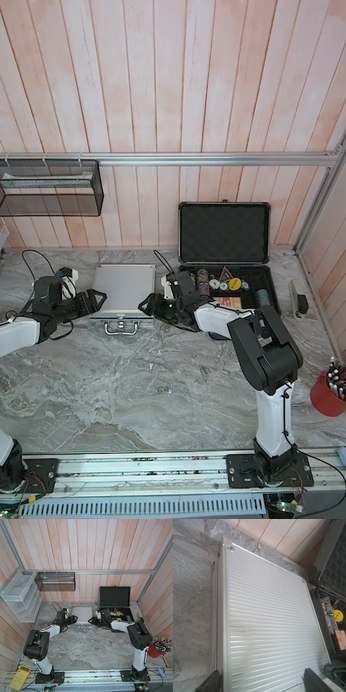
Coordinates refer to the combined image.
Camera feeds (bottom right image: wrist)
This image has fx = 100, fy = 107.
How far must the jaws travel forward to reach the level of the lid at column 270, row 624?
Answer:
Looking down the gripper's axis, the fingertips are behind the lid at column 270, row 624 by 6.0 cm.
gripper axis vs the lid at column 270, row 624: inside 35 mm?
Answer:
Yes.
